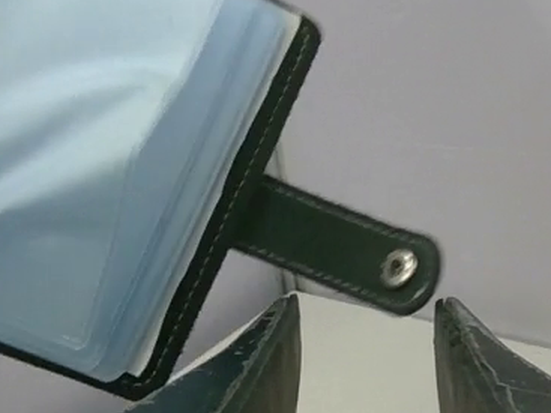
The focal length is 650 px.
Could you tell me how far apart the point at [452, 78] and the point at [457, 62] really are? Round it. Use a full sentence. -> The point at [452, 78] and the point at [457, 62] sit about 2cm from each other.
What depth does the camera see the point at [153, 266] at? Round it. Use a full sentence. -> In this image, the depth of the point at [153, 266] is roughly 15cm.
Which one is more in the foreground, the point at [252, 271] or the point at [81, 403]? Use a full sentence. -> Between the point at [252, 271] and the point at [81, 403], the one closer to the camera is the point at [81, 403].
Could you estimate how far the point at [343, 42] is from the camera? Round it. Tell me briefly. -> From the lens, the point at [343, 42] is about 83cm away.
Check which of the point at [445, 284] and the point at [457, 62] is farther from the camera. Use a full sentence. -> Between the point at [445, 284] and the point at [457, 62], the greater distance from the camera belongs to the point at [445, 284].
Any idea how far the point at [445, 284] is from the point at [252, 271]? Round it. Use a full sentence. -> distance from the point at [445, 284] to the point at [252, 271] is roughly 29cm
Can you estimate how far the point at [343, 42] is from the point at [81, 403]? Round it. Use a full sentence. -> In the real scene, the point at [81, 403] and the point at [343, 42] are separated by 54cm, point to point.
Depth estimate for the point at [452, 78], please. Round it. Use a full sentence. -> The z-distance from the camera to the point at [452, 78] is 75cm.
